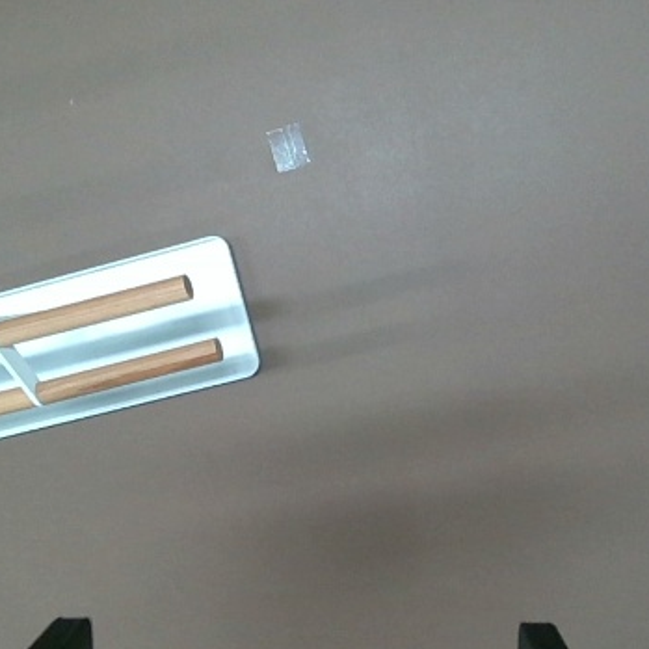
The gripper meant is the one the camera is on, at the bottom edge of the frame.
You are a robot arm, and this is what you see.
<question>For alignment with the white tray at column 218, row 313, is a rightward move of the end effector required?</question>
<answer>nope</answer>
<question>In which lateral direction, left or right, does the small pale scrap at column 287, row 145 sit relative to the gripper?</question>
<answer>left</answer>
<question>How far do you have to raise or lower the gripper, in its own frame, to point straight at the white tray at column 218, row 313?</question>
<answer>up 0.067 m</answer>
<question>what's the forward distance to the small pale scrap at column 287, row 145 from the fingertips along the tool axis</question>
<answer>~0.366 m</answer>
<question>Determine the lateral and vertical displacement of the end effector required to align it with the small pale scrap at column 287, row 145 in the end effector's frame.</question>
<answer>left 0.038 m and up 0.186 m</answer>
